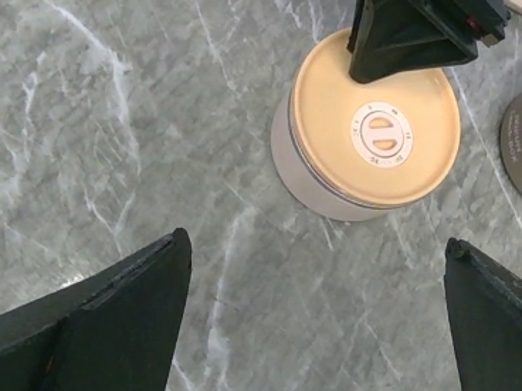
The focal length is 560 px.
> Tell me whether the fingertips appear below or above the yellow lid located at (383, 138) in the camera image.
The fingertips appear below the yellow lid located at (383, 138) in the camera image.
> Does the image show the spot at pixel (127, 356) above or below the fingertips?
The spot at pixel (127, 356) appears below the fingertips in the image.
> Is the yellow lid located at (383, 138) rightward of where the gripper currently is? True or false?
True.
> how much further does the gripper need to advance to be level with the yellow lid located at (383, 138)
That'd be 6.3 in.
